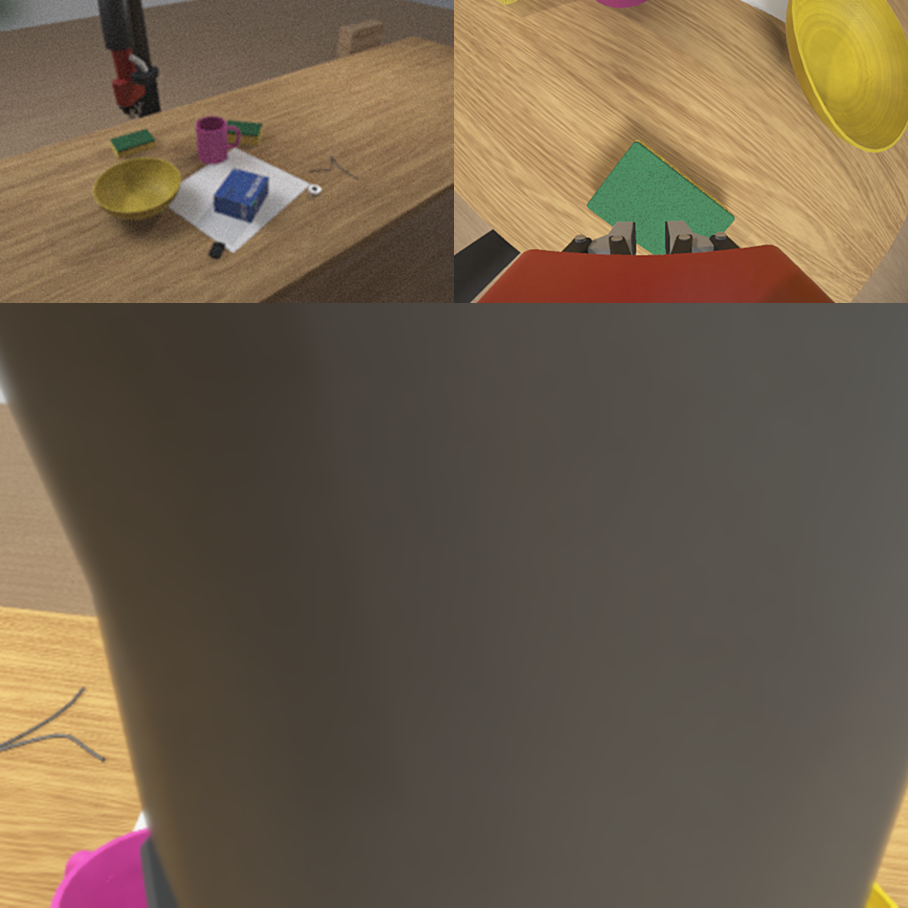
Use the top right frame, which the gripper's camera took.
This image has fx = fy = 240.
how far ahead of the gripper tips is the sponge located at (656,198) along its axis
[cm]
7.3cm ahead.
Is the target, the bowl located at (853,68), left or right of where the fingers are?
Right, as far as I can tell.
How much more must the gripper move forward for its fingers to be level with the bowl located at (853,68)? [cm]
I'd say 8.7cm.
